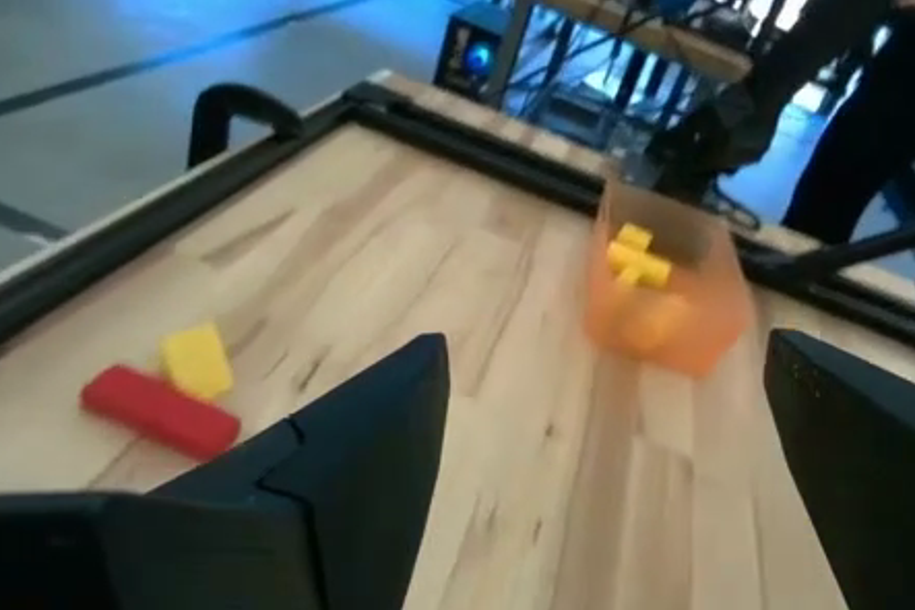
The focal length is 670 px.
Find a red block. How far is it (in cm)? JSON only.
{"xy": [129, 395], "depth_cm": 34.4}
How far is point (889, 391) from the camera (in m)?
0.081
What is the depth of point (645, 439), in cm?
47.0
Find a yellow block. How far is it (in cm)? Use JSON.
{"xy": [197, 367], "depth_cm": 37.3}
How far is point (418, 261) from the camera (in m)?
0.555
